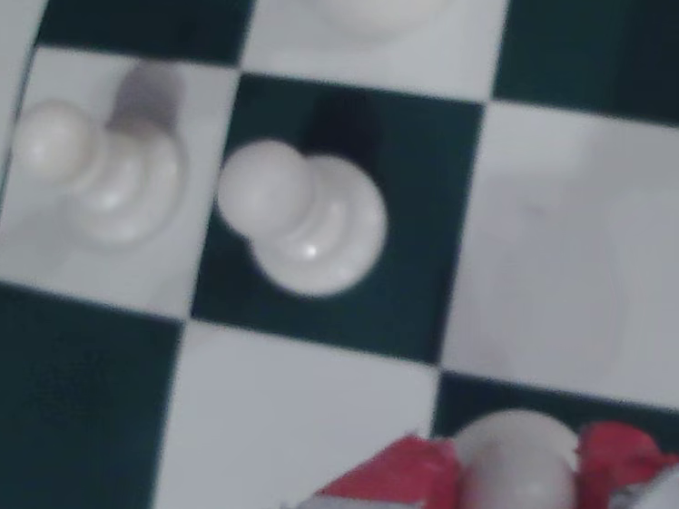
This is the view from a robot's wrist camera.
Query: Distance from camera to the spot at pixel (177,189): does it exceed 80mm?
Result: yes
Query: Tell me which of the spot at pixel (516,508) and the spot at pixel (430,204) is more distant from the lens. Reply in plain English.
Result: As for the spot at pixel (516,508) and the spot at pixel (430,204), the farther away is the spot at pixel (430,204).
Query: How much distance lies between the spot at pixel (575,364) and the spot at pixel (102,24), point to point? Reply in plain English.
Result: Between the spot at pixel (575,364) and the spot at pixel (102,24), the distance is 91mm.
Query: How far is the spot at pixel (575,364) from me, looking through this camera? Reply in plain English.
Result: The spot at pixel (575,364) lies at roughly 147mm from the camera.
